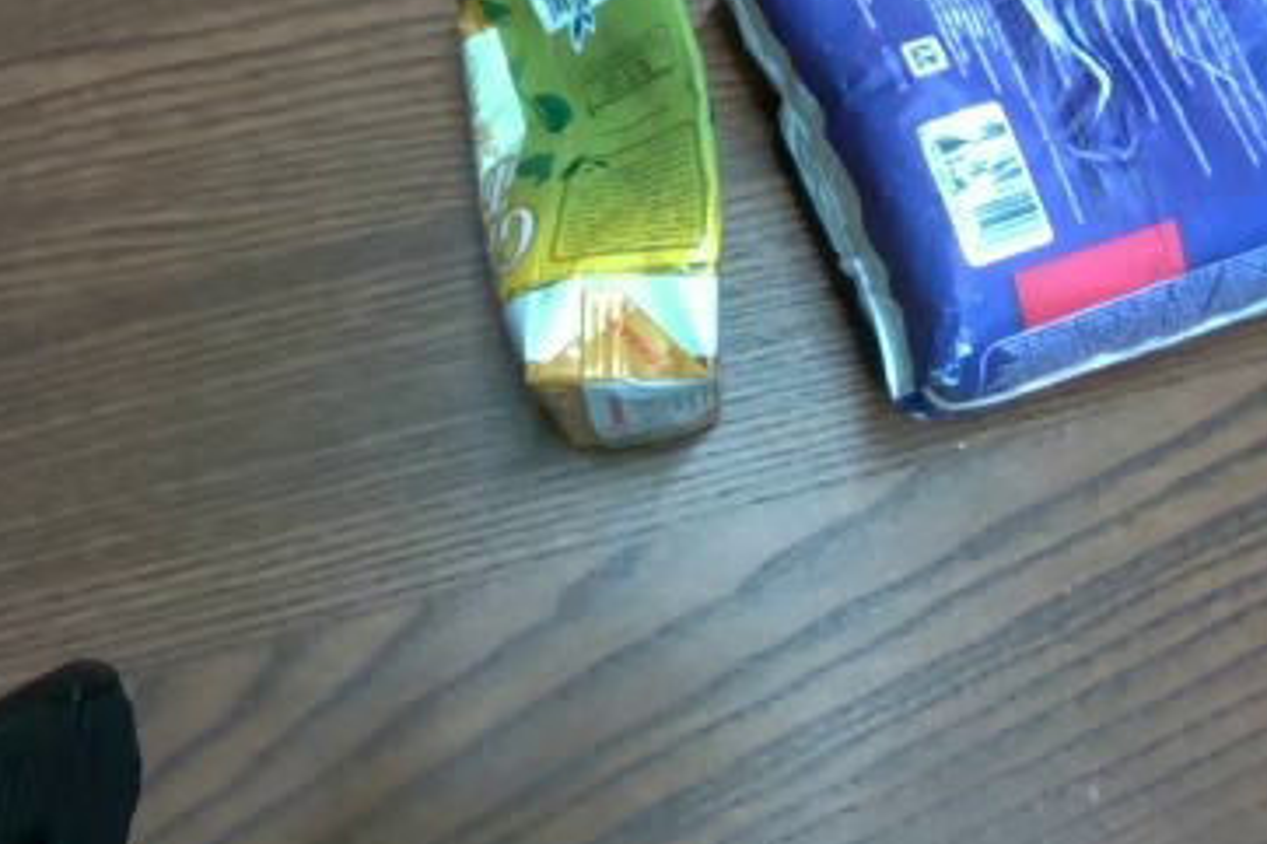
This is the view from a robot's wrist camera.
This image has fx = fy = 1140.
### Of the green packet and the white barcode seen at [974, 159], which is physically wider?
The green packet

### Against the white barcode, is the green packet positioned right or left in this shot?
Left

